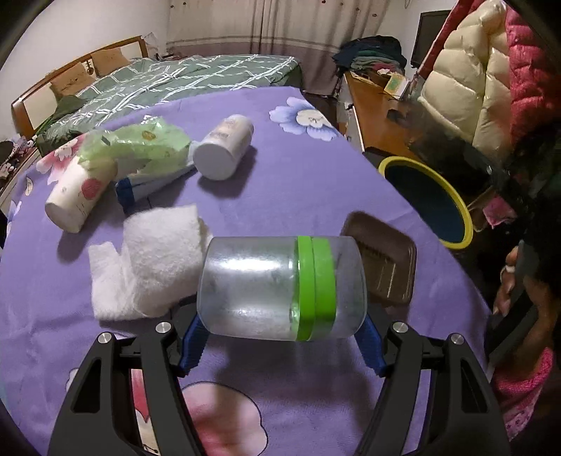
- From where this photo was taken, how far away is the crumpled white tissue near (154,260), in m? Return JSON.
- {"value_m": 0.118}
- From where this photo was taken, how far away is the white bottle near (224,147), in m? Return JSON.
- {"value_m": 0.183}
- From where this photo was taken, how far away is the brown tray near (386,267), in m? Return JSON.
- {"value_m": 0.171}
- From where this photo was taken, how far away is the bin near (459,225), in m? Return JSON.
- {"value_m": 0.322}
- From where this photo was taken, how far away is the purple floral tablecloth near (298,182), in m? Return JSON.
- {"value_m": 0.223}
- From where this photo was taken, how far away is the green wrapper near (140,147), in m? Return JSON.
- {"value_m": 0.165}
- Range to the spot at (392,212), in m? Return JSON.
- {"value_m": 0.213}
